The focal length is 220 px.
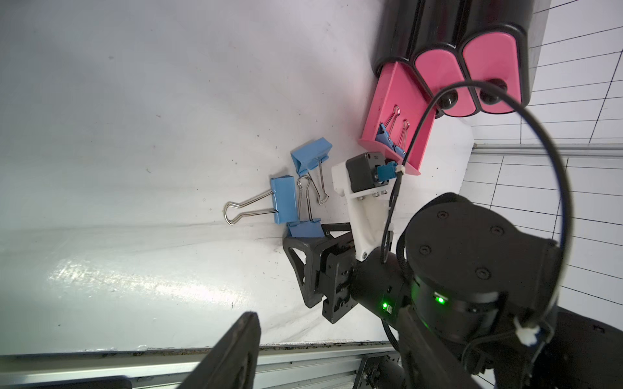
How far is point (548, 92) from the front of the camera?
1.974 ft

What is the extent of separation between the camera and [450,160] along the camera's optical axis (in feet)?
2.312

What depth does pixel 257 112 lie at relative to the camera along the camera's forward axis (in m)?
0.227

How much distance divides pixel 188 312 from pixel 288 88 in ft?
0.794

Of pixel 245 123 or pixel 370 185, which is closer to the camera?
pixel 370 185

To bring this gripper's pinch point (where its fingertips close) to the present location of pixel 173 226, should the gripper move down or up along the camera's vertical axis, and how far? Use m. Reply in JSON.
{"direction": "up", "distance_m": 0.025}

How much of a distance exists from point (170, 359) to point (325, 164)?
26.1 centimetres

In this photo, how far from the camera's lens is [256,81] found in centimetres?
22.2

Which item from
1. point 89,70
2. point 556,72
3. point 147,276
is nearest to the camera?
point 89,70

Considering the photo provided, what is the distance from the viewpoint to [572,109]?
0.608 m

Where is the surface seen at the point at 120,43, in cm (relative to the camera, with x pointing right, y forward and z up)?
(-13.8, 15.0, 9.8)

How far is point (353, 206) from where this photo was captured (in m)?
0.210

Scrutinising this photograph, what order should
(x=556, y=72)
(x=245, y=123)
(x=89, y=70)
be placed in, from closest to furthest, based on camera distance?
(x=89, y=70)
(x=245, y=123)
(x=556, y=72)

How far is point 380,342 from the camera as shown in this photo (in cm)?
52.6

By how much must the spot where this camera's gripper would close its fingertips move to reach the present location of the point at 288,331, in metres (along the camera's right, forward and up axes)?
(-0.045, 0.217, -0.132)

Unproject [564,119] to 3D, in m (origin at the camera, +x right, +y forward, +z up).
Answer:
(0.723, 0.645, 0.210)

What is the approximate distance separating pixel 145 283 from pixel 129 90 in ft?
0.469

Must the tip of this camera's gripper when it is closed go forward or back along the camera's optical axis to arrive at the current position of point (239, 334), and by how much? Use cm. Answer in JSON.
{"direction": "back", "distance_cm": 1.7}

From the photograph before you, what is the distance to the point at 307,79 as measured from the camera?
26.5 cm

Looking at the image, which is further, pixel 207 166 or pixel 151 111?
pixel 207 166

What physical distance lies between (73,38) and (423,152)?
0.480m

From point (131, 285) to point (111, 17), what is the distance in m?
0.183

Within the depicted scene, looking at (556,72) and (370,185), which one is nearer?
(370,185)

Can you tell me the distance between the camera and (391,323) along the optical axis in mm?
203

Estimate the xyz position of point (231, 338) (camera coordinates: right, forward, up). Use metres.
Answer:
(-0.031, 0.076, -0.047)

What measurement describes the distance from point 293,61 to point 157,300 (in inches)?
10.26

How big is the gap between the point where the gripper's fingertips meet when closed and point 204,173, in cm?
16.6
